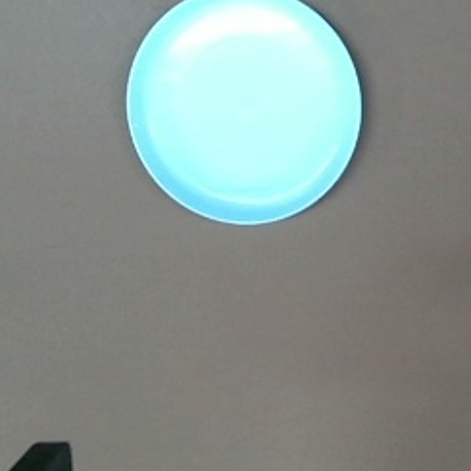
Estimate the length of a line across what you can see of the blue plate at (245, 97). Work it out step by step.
Actual size ≈ 18.5 cm
Edge pixels: (127, 105), (360, 105)
Size in pixels = 360 − 127 = 233 px
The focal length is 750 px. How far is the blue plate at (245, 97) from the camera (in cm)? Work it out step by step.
Depth = focal length × actual size ÷ size in pixels = 750 × 18.5 ÷ 233 = 59.5 cm
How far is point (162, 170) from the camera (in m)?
0.603
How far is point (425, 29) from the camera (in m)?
0.578
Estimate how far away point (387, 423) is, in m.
0.647
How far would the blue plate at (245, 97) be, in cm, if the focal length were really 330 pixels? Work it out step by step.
Depth = focal length × actual size ÷ size in pixels = 330 × 18.5 ÷ 233 = 26.2 cm
